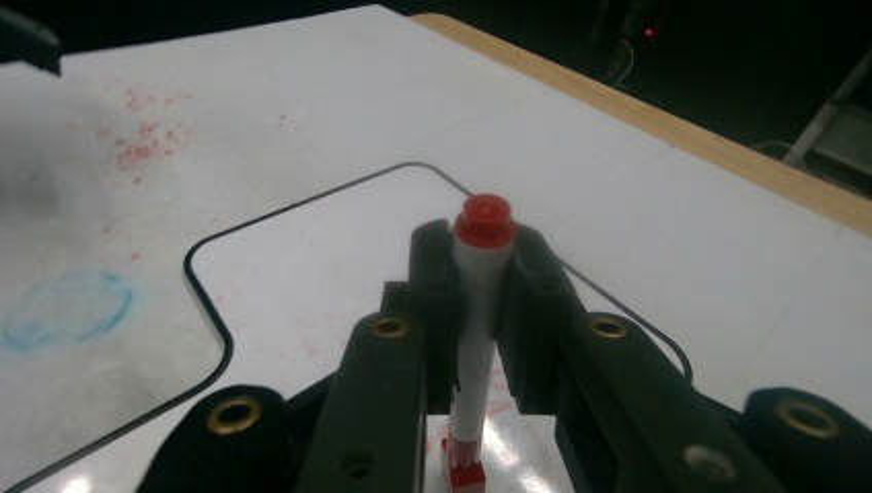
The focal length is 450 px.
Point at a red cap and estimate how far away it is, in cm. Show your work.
Pixel: (482, 224)
Endpoints: (457, 220), (513, 220)
Size in the image = 513 - 457 = 56 px
Real size ~ 1.1 cm
Distance = focal length * real size / size in the image = 450 * 1.1 / 56 = 8.8 cm
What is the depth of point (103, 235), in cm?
23.4
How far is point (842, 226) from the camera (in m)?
0.295
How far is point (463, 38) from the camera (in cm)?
53.6
